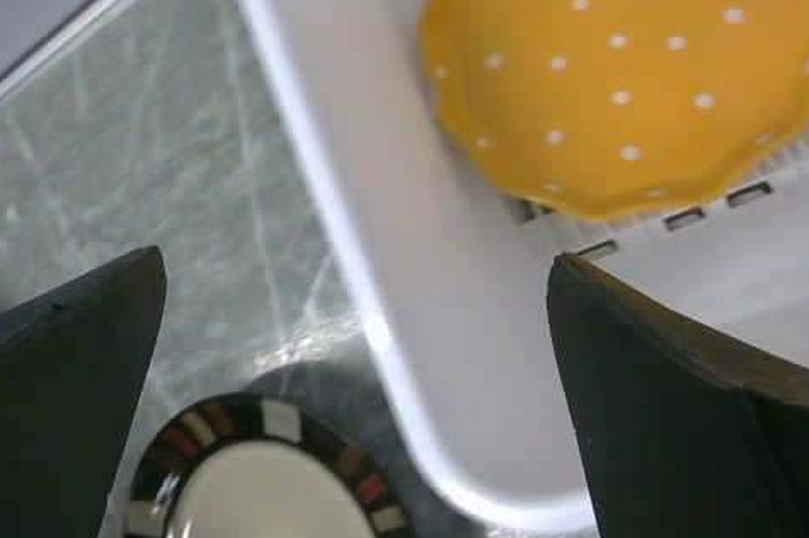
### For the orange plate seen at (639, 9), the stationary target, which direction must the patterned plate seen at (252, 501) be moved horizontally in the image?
right

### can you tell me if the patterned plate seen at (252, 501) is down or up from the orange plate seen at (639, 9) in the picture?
down

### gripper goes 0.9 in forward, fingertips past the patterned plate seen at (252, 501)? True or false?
False

